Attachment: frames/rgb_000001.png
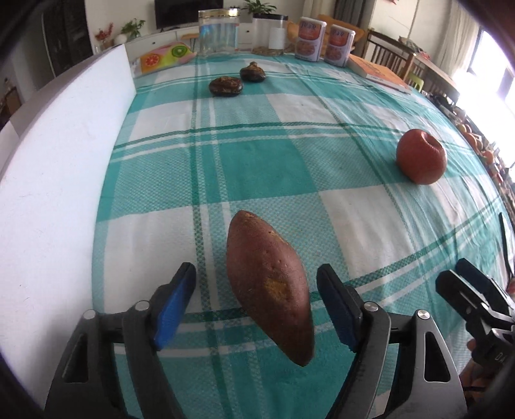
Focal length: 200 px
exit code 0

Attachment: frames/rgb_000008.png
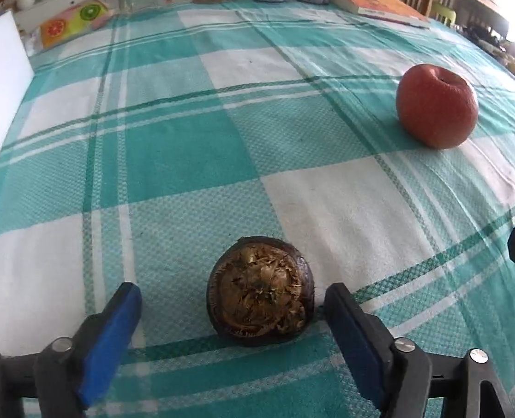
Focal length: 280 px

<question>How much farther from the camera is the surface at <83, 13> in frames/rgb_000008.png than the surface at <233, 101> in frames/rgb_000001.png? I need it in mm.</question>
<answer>70</answer>
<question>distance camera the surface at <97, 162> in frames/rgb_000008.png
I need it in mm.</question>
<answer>160</answer>
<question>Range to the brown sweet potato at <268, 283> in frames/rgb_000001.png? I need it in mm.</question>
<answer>86</answer>
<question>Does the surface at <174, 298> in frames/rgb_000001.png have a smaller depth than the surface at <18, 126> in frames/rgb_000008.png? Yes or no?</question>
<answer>yes</answer>
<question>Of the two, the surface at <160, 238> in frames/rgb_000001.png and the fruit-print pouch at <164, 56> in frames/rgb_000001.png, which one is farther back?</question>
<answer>fruit-print pouch at <164, 56> in frames/rgb_000001.png</answer>
